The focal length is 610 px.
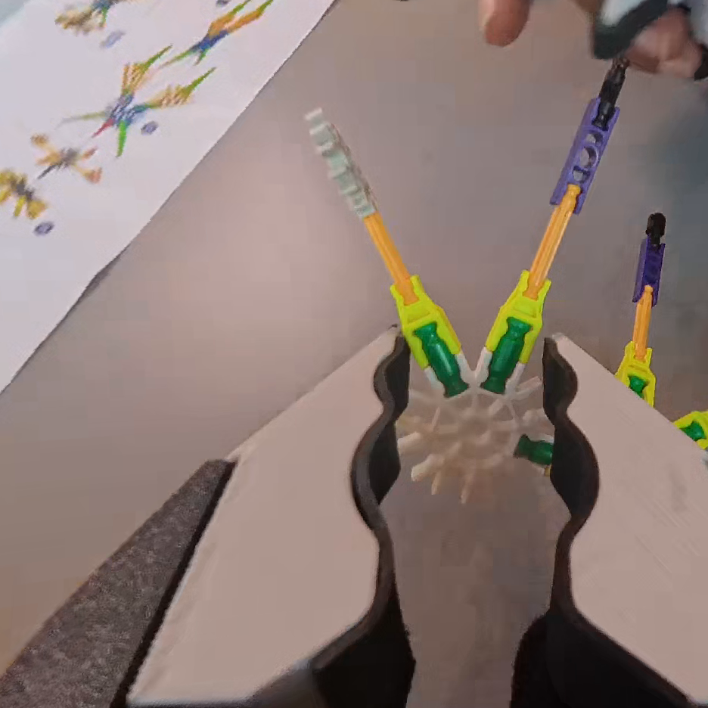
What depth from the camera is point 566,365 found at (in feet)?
0.376

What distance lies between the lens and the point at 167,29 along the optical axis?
1.095 feet

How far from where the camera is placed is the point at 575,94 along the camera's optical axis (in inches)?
10.15

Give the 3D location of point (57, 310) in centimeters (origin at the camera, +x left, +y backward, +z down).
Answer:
(10.0, -25.1, -1.3)

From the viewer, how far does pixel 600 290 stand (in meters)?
0.203

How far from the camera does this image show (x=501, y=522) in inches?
6.67

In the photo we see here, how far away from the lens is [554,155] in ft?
0.793

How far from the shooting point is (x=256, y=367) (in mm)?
218

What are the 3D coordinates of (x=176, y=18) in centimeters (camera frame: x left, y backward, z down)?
(7.8, -33.7, -15.9)

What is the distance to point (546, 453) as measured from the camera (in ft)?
0.438

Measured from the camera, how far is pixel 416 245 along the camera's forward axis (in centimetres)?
23.2
